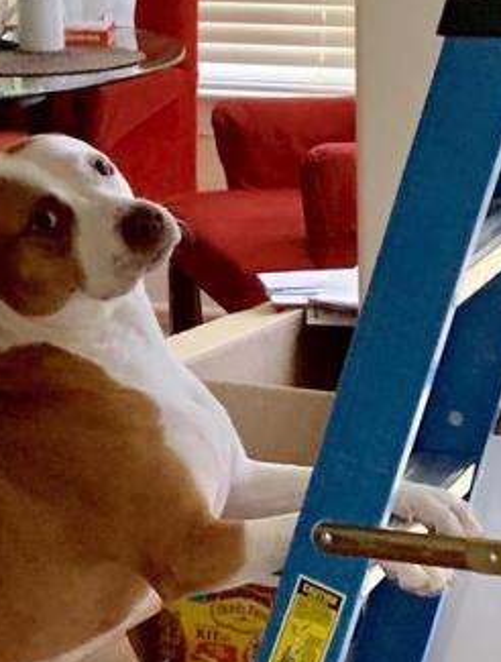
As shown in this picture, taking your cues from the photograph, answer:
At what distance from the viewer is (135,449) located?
6.33ft

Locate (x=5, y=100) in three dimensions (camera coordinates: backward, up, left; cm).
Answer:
(-381, 43, 46)

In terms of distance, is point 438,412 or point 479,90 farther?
point 438,412

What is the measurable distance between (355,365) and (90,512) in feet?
1.00

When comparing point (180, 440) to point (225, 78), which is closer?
point (180, 440)

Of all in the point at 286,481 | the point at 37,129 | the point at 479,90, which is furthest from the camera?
the point at 37,129

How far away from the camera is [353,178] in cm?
368

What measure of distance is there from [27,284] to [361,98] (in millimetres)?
592

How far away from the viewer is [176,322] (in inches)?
174

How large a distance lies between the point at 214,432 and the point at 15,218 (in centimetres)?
30

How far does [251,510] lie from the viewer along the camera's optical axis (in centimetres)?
206

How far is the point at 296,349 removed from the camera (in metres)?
2.93

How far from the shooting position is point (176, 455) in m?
1.94

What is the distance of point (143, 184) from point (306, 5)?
87 cm

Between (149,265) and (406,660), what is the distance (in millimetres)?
616

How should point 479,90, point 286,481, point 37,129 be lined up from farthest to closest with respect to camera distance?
point 37,129
point 286,481
point 479,90

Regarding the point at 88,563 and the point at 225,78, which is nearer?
the point at 88,563

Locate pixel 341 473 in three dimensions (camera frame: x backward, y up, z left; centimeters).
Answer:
(-184, -13, -8)

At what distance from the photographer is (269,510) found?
2.06 meters

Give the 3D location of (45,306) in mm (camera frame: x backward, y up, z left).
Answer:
(-1912, 23, 194)

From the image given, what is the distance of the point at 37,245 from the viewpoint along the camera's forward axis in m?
1.88

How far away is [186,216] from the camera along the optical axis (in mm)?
4223

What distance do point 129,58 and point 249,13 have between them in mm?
1168
